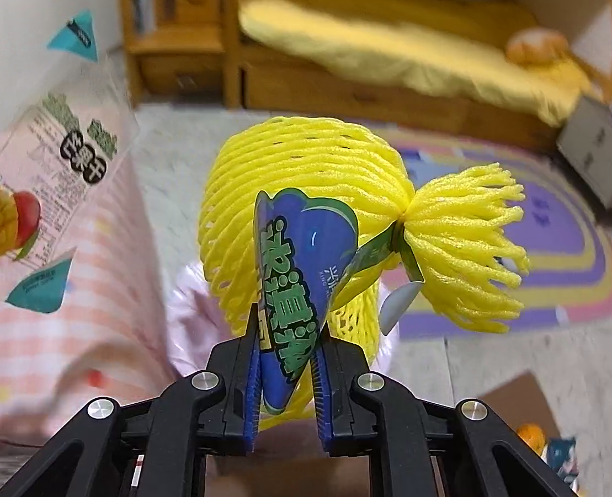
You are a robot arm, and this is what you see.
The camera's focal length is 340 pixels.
What's the distance to point [545, 158] from the camera position? Report lengths in millimetres. A rough figure will do.
=> It's about 1377 millimeters away.
How far away does point [438, 65] sit from the point where this was shot? Report lengths in millimetres. A rough figure will do.
=> I'd estimate 1095 millimeters.
Relative to point [424, 102], how far back does point [452, 39] sit? Report lengths in millimetres. A rough figure will do.
=> That's about 255 millimeters.
Point [563, 99] vs point [346, 268], which is nearer the lens?
=> It's point [346, 268].
How far does point [452, 39] sit from point [424, 102]? Report lengths in millimetres. A rough figure will do.
=> Around 686 millimeters.
For this image, determine the depth of point [264, 359]. Report lengths in millimetres. A rough figure will do.
=> It's 93 millimeters away.
